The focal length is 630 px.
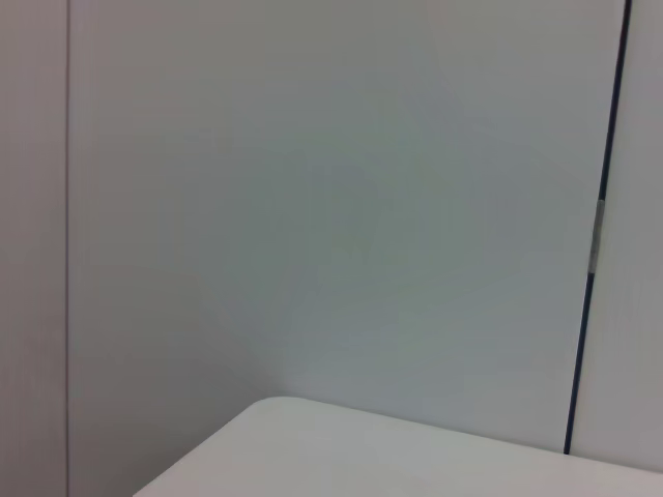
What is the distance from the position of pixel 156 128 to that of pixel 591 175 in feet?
0.996

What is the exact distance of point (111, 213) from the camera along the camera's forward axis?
50.3 centimetres

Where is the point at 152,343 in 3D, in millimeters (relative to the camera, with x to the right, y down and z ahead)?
(-138, 74, 511)

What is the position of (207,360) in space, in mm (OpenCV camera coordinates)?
(-92, 86, 495)

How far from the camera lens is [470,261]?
1.351 feet

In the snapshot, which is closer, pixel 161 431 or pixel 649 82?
pixel 649 82

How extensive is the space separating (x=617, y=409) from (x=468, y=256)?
0.131 metres

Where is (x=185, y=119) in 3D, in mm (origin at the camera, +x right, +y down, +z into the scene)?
(-102, -97, 465)

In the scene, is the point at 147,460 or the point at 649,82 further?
the point at 147,460

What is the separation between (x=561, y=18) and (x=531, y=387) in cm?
22.9

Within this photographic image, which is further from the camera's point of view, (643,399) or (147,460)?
(147,460)

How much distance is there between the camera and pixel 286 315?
1.524 feet

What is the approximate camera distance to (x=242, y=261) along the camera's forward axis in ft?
1.538

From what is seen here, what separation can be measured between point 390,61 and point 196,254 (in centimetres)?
20.1

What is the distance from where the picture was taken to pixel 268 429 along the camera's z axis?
1.437ft

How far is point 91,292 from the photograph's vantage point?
52.4 cm

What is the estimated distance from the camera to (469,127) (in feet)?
1.305

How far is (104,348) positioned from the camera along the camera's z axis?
529 mm

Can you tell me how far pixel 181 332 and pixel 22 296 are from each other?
160 millimetres

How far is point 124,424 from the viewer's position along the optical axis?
536 millimetres

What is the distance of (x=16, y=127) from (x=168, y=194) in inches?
6.01
